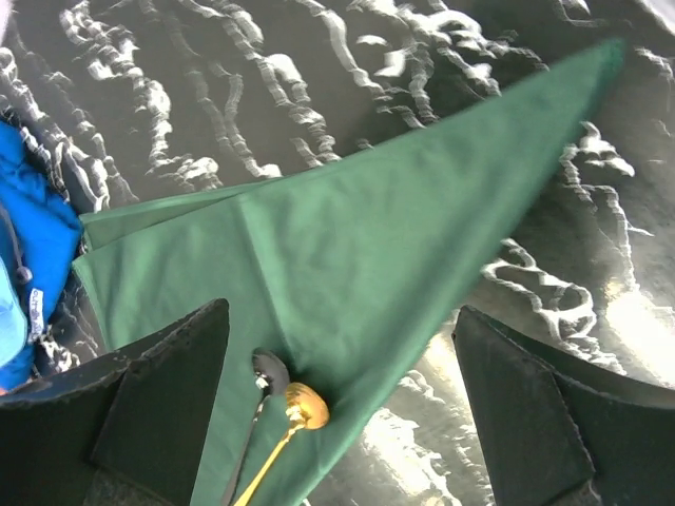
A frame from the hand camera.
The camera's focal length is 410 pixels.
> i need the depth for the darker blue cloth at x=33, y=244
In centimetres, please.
approx. 42.2 cm
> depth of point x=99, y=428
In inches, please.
approx. 2.8 in
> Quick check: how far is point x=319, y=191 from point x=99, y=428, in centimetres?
approx. 22.4 cm
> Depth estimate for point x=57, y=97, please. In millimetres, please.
approx. 395 mm
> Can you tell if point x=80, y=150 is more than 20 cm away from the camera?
yes
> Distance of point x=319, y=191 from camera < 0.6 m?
yes
